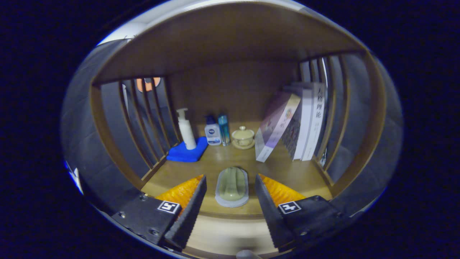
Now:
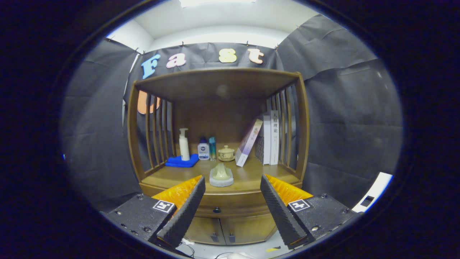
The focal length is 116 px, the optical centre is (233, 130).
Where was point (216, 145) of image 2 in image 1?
[229, 126]
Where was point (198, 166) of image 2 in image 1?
[206, 156]
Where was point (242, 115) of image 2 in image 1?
[265, 82]
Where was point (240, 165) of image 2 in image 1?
[262, 161]
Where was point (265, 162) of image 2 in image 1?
[296, 156]
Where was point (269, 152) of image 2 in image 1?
[304, 145]
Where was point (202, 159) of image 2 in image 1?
[212, 144]
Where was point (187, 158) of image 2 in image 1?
[192, 146]
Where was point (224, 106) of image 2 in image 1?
[238, 70]
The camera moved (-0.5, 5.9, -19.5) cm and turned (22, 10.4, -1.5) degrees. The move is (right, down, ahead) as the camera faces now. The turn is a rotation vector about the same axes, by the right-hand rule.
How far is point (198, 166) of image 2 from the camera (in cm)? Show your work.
Same point in image 1: (206, 156)
Lens distortion: too large to triangulate
Depth by eye ≈ 49.4 cm
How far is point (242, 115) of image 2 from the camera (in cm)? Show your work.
Same point in image 1: (265, 82)
Lens distortion: too large to triangulate
Depth by eye ≈ 63.1 cm
